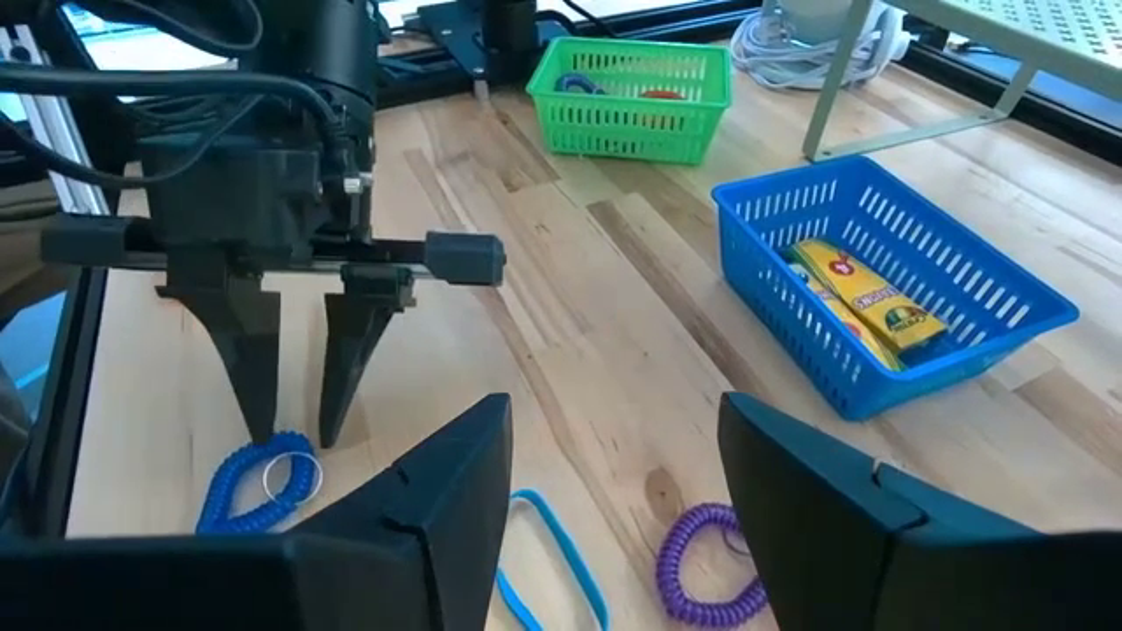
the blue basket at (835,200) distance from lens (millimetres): 366
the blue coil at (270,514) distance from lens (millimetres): 249
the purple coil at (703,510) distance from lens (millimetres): 246
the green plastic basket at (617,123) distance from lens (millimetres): 436
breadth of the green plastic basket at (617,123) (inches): 5.8
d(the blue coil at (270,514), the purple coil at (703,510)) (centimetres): 19.0
